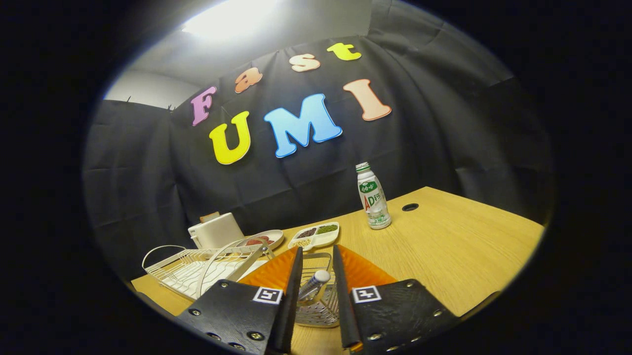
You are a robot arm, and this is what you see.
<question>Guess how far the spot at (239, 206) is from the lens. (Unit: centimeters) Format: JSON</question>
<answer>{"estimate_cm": 78.4}</answer>
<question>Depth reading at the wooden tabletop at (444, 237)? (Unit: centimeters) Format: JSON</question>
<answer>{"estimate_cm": 21.5}</answer>
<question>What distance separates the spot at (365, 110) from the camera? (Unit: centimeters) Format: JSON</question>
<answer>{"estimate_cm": 67.5}</answer>
